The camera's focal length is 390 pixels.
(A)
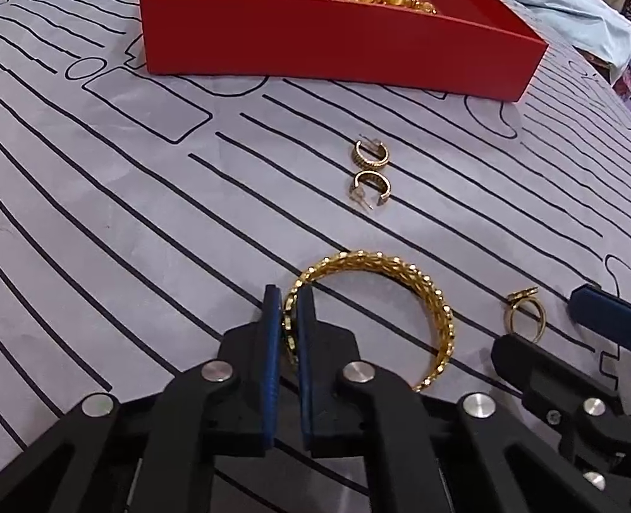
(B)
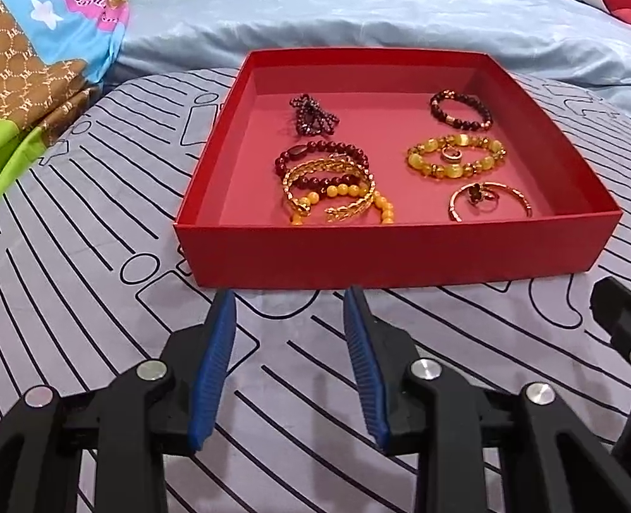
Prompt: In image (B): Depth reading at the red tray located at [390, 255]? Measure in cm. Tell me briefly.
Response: Roughly 18.6 centimeters.

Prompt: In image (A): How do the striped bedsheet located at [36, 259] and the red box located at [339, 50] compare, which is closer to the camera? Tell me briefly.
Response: The striped bedsheet, it seems.

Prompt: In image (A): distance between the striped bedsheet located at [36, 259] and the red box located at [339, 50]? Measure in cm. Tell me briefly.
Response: About 17.5 centimeters, straight-line.

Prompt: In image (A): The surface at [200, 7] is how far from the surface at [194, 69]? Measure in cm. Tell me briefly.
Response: Roughly 3.8 centimeters.

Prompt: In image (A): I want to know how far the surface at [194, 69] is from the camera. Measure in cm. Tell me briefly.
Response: Close to 18.0 centimeters.

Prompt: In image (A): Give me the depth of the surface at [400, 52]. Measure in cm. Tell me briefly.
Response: 18.7 centimeters from the camera.

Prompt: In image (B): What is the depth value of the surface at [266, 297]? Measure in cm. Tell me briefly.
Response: Depth: 20.8 centimeters.

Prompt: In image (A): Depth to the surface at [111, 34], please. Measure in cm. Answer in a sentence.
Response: Its depth is about 19.8 centimeters.

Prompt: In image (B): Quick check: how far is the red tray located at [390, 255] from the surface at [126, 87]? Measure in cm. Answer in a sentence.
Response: The distance is about 40.0 centimeters.

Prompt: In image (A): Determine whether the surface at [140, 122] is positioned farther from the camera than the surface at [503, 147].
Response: No.

